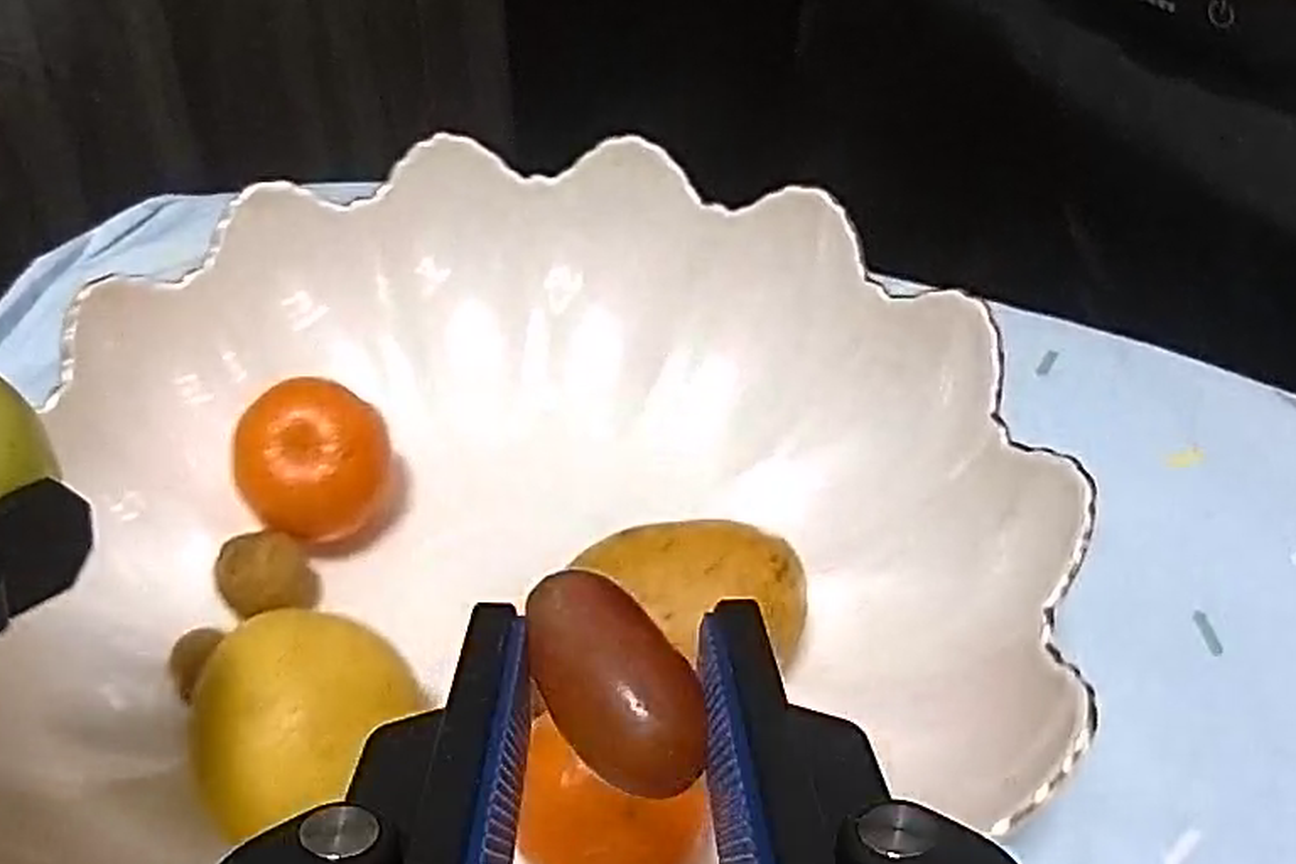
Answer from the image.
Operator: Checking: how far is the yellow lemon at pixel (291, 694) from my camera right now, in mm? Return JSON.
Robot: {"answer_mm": 202}
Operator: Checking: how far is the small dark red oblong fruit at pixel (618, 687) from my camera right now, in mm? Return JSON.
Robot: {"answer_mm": 110}
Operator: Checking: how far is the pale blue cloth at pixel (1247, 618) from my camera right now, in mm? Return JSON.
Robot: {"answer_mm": 264}
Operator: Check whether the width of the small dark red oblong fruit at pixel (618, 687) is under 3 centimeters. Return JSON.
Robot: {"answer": true}
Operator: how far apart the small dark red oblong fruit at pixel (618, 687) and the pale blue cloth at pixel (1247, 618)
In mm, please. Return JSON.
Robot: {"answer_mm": 249}
